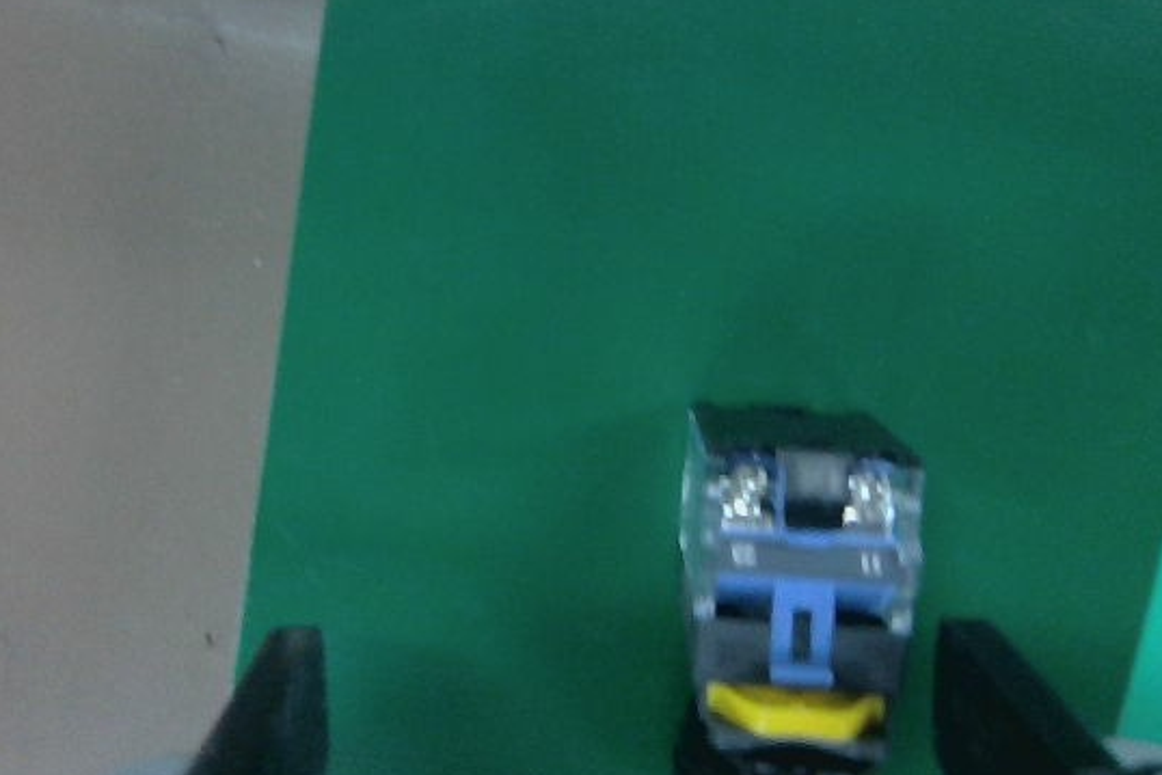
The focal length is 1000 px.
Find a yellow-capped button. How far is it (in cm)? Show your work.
Position in the image: (769, 711)
Opposite edges: (710, 707), (882, 719)
Apparent size = √((882 - 710)² + (719 - 707)²) = 172 px
Physical size ≈ 2.4 cm
Distance = focal length × physical size / apparent size = 1000 × 2.4 / 172 = 14.0 cm
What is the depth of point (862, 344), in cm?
16.0
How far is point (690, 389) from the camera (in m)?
0.162
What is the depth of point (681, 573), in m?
0.162
